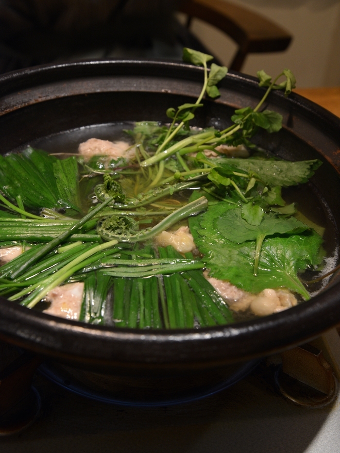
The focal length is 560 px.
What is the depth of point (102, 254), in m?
0.405
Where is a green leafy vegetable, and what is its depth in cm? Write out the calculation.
Pixel: (243, 255)
Opposite edges: (194, 239), (318, 263)
Apparent size = √((318 − 194)² + (263 − 239)²) = 126 px
True size ≈ 9.2 cm
Depth = focal length × true size / apparent size = 560 × 9.2 / 126 = 40.9 cm
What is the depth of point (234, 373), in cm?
39.6
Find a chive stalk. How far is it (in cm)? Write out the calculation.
Pixel: (58, 239)
Opposite edges: (11, 277), (112, 198)
Apparent size = √((112 − 11)² + (277 − 198)²) = 128 px
True size ≈ 9.1 cm
Depth = focal length × true size / apparent size = 560 × 9.1 / 128 = 39.8 cm
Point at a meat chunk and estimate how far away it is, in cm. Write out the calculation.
Pixel: (253, 300)
Opposite edges: (204, 276), (296, 304)
Apparent size = √((296 − 204)² + (304 − 276)²) = 96 px
True size ≈ 6.7 cm
Depth = focal length × true size / apparent size = 560 × 6.7 / 96 = 39.1 cm
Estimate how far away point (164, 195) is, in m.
0.475
